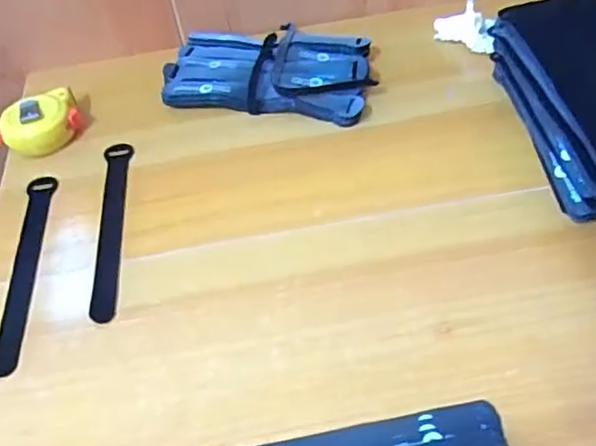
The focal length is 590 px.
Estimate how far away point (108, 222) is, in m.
0.506
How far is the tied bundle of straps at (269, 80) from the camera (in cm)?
60.2
